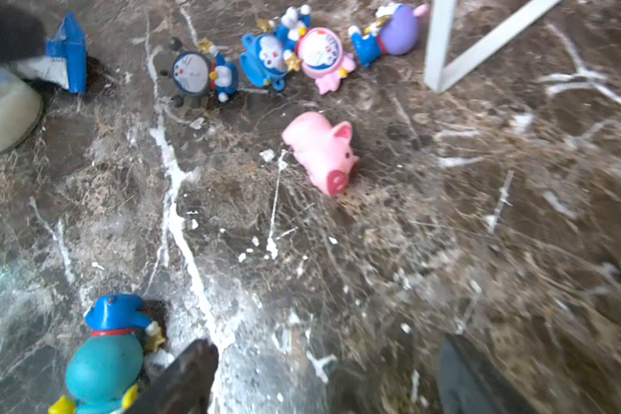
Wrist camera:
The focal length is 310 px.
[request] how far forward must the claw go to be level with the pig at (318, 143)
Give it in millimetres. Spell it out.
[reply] Eighty-six millimetres
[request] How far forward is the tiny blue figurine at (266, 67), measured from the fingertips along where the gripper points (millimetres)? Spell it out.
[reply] One hundred forty-five millimetres
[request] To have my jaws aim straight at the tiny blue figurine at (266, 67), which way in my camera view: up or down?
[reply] Up
